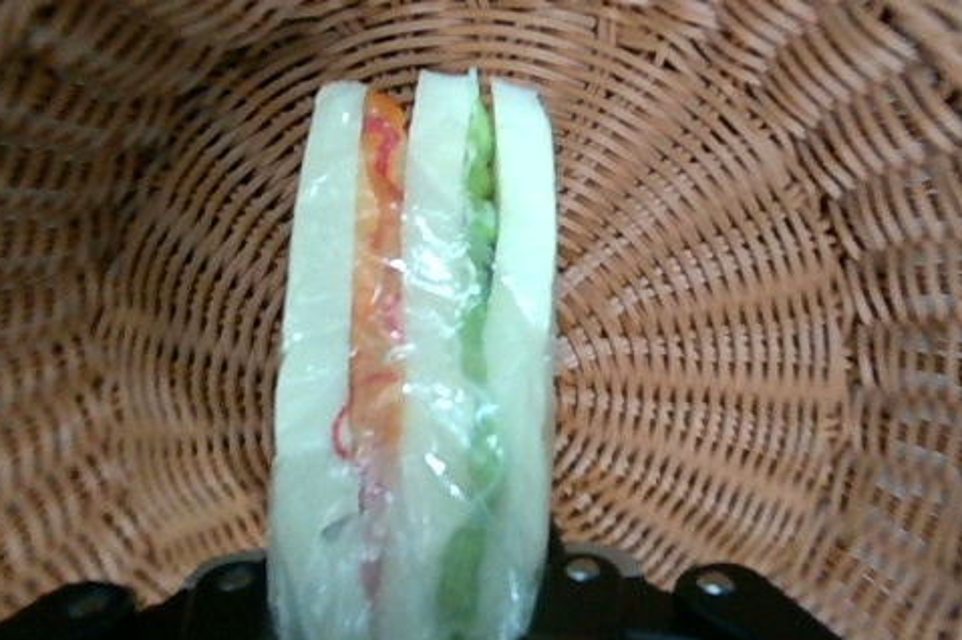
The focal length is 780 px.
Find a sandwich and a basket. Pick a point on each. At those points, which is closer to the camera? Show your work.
Sandwich: pixel (411, 343), depth ≈ 12.8 cm
Basket: pixel (799, 262), depth ≈ 22.3 cm
Depths: 12.8 < 22.3
Closer: sandwich
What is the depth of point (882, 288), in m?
0.217
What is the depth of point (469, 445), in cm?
12.3
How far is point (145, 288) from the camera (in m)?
0.216
